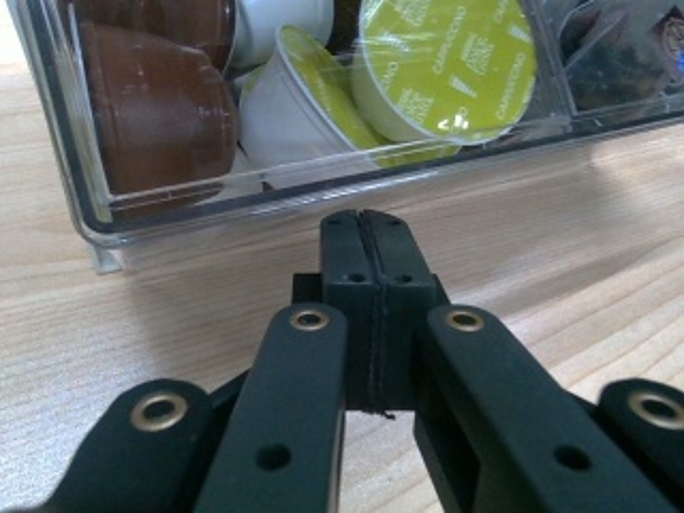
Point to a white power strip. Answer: I can't see the white power strip here.
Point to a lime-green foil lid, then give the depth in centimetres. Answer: (443, 65), 12.2 cm
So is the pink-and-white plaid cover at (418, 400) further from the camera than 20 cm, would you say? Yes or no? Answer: There isn't a pink-and-white plaid cover in this view.
